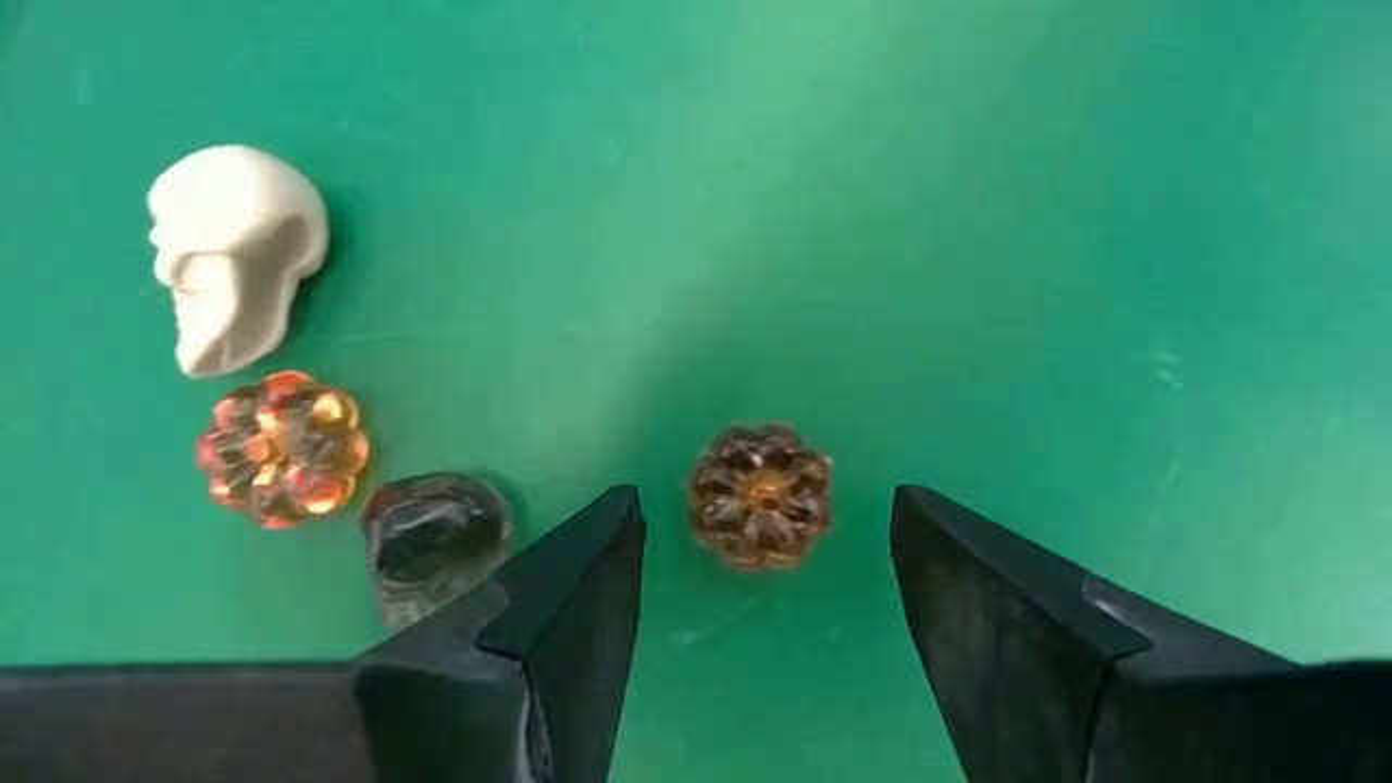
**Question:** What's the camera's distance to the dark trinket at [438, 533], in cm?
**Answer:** 10 cm

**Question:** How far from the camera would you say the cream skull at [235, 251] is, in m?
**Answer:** 0.10 m

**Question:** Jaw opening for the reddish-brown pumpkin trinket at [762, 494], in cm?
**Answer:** 2 cm

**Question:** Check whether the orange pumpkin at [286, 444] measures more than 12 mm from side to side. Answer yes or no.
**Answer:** yes

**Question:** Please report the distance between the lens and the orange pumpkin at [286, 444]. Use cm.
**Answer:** 10 cm

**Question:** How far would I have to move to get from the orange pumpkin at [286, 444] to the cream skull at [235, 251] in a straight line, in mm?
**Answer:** 28 mm

